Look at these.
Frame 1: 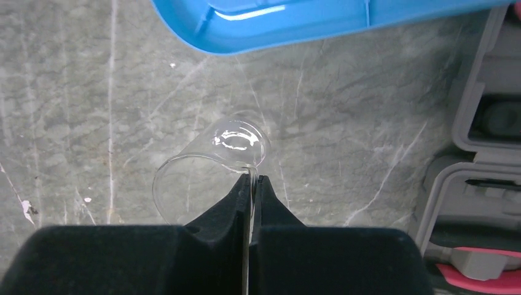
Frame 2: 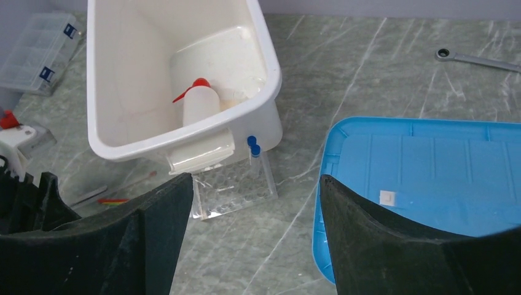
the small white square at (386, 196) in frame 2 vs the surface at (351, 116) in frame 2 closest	The small white square at (386, 196) in frame 2
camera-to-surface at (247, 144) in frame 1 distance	21 centimetres
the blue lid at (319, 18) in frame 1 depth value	15 centimetres
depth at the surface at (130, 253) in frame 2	8 centimetres
